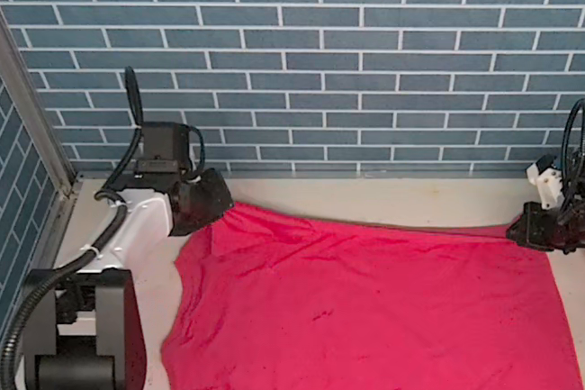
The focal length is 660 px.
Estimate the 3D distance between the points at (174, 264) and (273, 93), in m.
0.333
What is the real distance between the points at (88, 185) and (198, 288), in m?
0.344
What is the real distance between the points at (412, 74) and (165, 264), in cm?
51.9
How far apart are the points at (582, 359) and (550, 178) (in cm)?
27.9
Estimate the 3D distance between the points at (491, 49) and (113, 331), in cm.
75.3
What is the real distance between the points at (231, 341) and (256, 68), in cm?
44.3
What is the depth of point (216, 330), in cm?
101.3
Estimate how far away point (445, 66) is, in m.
1.084
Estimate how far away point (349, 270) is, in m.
1.090
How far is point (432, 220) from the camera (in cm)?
117.3
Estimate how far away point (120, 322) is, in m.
0.585
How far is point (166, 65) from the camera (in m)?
1.086
